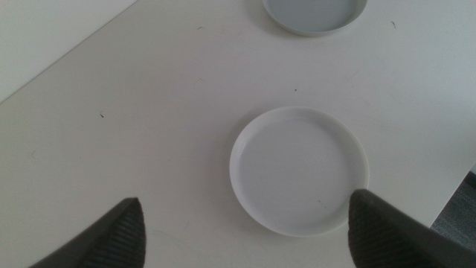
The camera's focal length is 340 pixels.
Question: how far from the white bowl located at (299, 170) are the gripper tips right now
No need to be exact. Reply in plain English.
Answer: Distance is 14 inches.

